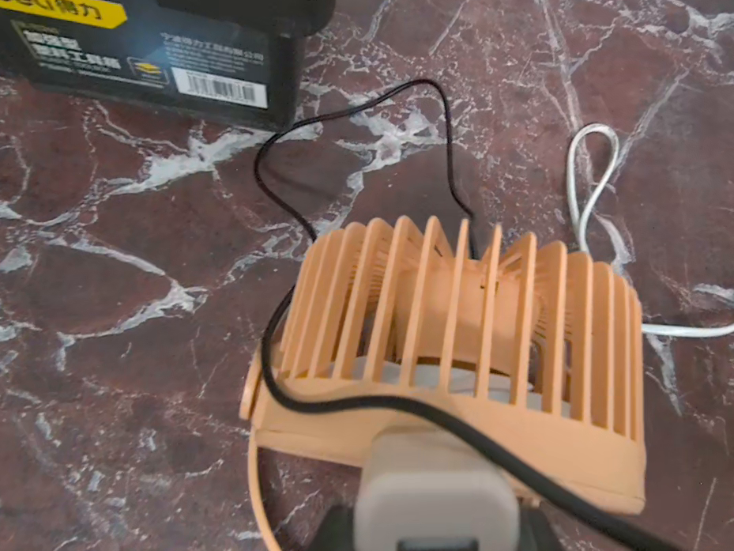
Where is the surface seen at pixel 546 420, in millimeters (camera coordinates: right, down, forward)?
(48, 35, 139)

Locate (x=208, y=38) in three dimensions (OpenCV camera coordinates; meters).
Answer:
(-0.066, -0.094, 0.229)

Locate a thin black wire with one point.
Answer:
[359, 109]

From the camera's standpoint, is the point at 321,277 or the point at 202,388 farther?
the point at 202,388

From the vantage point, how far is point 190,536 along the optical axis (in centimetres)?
24.7

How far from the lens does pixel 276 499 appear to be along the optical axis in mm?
254

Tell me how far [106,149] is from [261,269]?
99mm

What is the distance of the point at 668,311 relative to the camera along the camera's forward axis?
0.994 feet

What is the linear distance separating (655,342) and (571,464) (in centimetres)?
19.3

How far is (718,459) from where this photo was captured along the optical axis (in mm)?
282

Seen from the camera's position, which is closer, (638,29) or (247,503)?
(247,503)

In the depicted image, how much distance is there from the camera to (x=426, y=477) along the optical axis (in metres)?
0.082

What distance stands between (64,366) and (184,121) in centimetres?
12.6

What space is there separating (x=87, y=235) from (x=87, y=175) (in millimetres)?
30

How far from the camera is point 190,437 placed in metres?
0.257

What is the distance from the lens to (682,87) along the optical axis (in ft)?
1.156

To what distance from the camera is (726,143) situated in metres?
0.344

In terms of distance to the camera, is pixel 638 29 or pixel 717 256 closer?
pixel 717 256

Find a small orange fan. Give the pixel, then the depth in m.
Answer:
(467, 337), 0.146 m
